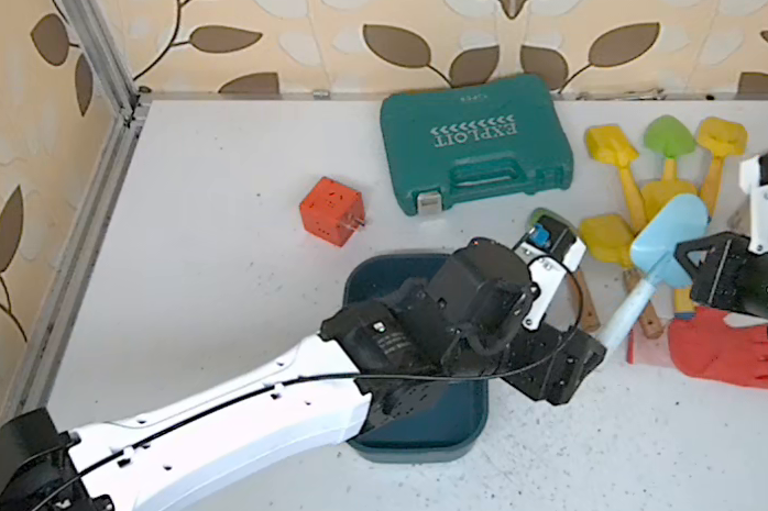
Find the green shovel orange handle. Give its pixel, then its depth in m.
(666, 136), 1.172 m
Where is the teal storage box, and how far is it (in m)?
(451, 426), 0.837 m
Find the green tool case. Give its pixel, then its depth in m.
(486, 137), 1.114 m
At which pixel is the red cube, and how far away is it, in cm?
(331, 210), 103.5 cm
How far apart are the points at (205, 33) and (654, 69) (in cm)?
66.5
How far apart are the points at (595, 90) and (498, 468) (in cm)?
61.0
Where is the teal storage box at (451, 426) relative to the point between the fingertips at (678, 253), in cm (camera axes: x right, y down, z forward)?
-22.3, 18.4, 4.1
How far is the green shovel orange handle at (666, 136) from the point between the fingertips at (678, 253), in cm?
40.7
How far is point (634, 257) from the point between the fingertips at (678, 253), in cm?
4.3
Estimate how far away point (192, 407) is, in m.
0.485
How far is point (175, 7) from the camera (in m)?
1.146
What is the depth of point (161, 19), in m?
1.157
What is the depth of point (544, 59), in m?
1.225
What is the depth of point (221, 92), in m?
1.267
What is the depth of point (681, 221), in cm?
78.8
